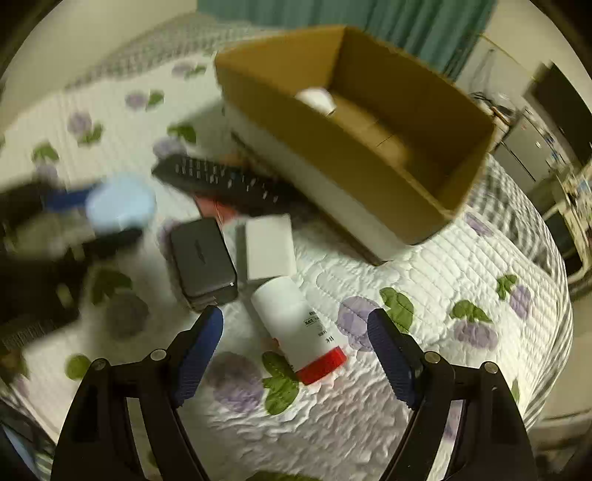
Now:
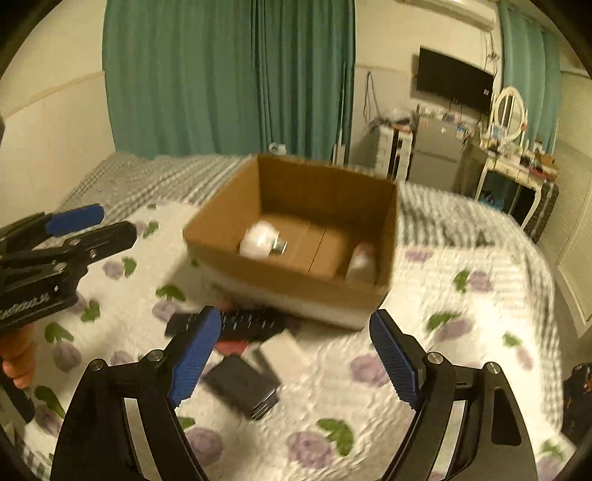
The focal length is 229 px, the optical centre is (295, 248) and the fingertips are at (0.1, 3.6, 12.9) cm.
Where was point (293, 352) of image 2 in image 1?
[283, 247]
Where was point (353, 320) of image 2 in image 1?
[378, 246]
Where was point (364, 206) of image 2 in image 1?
[448, 132]
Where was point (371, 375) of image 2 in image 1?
[361, 331]
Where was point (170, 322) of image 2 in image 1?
[163, 160]
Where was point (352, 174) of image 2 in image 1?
[453, 89]
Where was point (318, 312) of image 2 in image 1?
[341, 213]
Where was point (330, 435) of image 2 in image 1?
[269, 379]
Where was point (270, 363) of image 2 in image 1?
[249, 250]
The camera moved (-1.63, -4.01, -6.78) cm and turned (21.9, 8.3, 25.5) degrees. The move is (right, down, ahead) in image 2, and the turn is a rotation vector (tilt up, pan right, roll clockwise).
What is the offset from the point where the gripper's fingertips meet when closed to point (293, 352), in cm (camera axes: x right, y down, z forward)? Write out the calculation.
In image 1: (283, 247)
Lens distortion: small
Without the rotation = (283, 247) rotated by (-21.9, -8.3, -25.5) degrees = (269, 351)
Parallax in x = 269 − 293 = -24 px
Pixels from centre = 269 − 295 = -26 px
Depth = (focal length × move right − pixels from centre × move ahead) / parallax = (229 × (-1.63) − (-26) × (-6.78)) / (-24) = (-373.27 − 176.28) / (-24) = -549.55 / (-24) = 22.9 cm
Right of the camera ≈ -0.2 cm
Down from the camera ≈ 11.2 cm
From the fingertips = (right, down, depth) − fingertips = (-0.2, 11.2, 22.9) − (0.1, 3.6, 12.9) = (-0.3, 7.6, 10.0) cm
Between the fingers? no
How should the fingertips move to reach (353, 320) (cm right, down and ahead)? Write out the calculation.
In image 1: (378, 246)
Lens distortion: too large to triangulate
Estimated depth ≈ 23.3 cm
Right of the camera ≈ 6.2 cm
Down from the camera ≈ 7.8 cm
From the fingertips = (right, down, depth) − fingertips = (6.2, 7.8, 23.3) − (0.1, 3.6, 12.9) = (6.1, 4.2, 10.4) cm
Between the fingers? no
